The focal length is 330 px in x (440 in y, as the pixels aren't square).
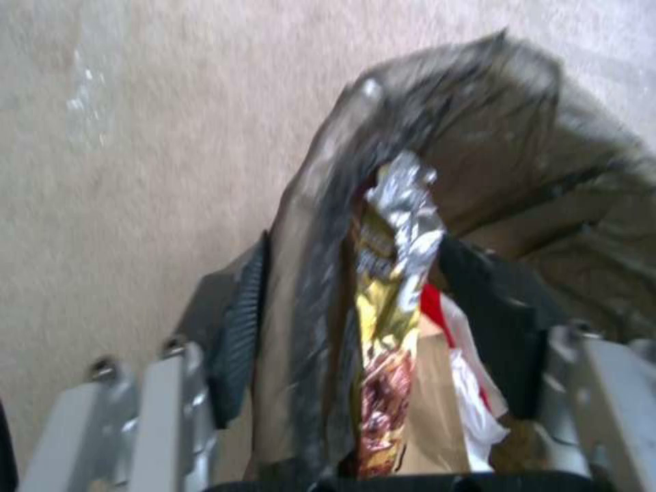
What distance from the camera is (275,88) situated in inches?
16.54

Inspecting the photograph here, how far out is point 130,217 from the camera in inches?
13.19

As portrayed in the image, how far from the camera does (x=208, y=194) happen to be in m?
0.363

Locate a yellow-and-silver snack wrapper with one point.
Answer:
(390, 272)

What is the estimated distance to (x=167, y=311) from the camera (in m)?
0.333

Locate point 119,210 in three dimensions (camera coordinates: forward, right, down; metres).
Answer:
(0.333, -0.207, -0.028)

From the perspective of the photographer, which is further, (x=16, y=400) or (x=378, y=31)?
(x=378, y=31)

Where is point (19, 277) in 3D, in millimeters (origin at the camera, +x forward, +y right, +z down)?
(303, -281, 20)

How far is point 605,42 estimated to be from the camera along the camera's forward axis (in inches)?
27.83

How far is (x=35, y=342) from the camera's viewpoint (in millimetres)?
304

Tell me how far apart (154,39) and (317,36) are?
206mm

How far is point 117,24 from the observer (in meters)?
0.378

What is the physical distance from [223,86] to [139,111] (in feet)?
0.312

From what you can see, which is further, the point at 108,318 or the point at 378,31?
the point at 378,31

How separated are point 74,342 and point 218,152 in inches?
7.85

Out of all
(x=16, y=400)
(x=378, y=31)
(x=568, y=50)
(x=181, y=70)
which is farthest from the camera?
(x=568, y=50)

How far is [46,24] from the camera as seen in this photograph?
356mm
